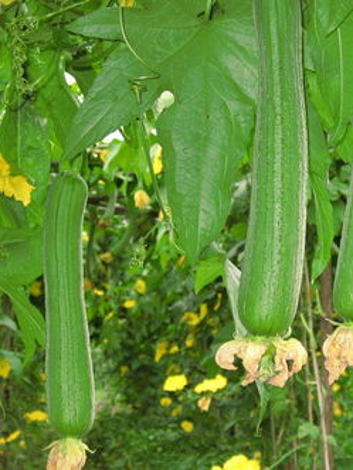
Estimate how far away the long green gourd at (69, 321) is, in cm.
87.2
